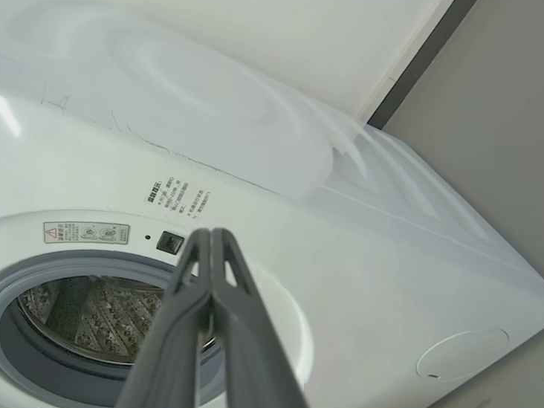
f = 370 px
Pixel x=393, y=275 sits 39.0 centimetres from the camera.
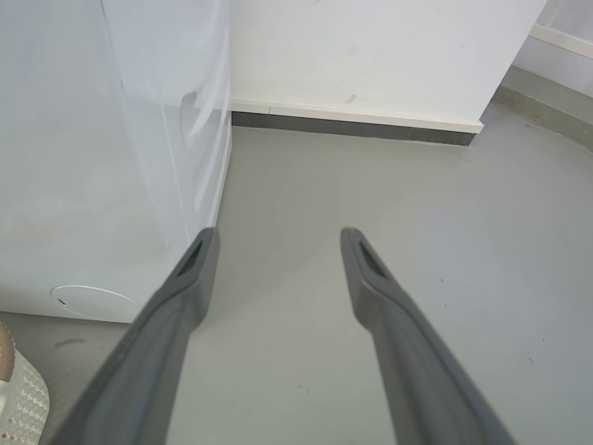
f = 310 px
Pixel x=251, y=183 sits 70.1 centimetres from the camera.
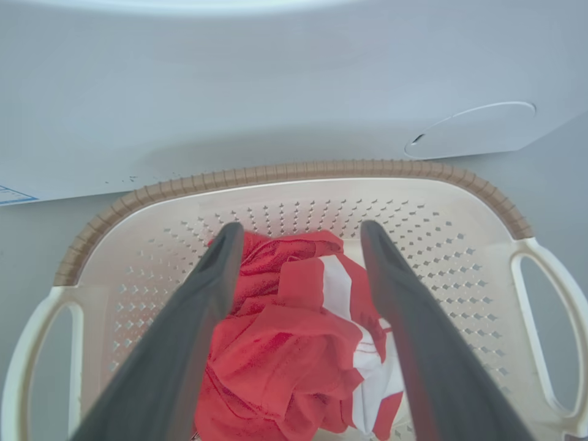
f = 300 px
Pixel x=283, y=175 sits 21.1 centimetres from the camera.
